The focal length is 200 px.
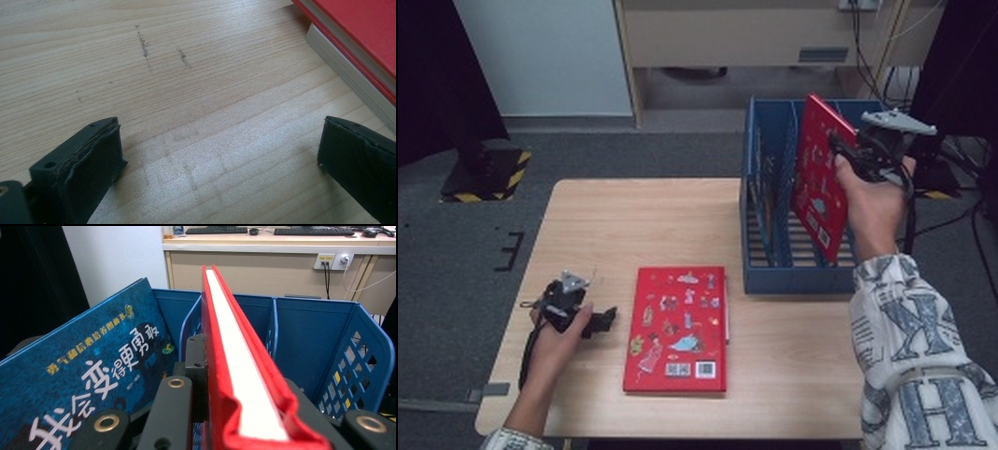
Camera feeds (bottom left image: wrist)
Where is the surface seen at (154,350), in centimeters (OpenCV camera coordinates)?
(-5.5, 1.6, 26.2)

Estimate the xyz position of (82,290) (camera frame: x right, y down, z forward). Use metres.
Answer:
(-0.779, -0.327, 1.370)

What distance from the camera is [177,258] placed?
4.465ft

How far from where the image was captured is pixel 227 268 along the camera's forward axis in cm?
130.8

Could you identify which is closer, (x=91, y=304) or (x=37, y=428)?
(x=37, y=428)

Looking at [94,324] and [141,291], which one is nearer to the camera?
[94,324]

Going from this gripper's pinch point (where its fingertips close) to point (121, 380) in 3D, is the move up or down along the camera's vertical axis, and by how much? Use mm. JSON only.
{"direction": "down", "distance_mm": 38}

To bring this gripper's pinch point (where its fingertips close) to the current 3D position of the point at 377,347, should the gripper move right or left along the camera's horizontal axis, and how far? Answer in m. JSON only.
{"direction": "right", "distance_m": 0.140}

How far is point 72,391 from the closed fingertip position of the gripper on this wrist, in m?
0.129

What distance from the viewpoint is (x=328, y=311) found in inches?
8.62

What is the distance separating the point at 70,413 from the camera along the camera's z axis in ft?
0.537

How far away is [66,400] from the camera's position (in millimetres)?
162

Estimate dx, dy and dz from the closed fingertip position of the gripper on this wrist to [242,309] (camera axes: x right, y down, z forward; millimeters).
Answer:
(45, -41, 132)

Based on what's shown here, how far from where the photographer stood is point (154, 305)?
265 mm

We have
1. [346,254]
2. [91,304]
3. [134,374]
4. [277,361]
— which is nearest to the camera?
[134,374]

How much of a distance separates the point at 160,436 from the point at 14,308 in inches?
72.67

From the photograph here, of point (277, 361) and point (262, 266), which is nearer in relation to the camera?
point (277, 361)

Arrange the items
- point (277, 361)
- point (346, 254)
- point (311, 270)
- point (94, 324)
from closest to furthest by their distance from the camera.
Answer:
point (94, 324) → point (277, 361) → point (346, 254) → point (311, 270)

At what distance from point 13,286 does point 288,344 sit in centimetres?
170.4

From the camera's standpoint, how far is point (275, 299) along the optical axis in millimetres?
225

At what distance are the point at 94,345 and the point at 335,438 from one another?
18.8 cm

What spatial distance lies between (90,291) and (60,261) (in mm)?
444

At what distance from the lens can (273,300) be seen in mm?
221

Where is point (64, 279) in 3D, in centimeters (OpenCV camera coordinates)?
(-88.8, -38.9, 134.0)

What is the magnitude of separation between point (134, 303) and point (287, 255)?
46.91 inches

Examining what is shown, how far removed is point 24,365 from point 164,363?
0.159m

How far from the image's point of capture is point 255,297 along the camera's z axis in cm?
23.2
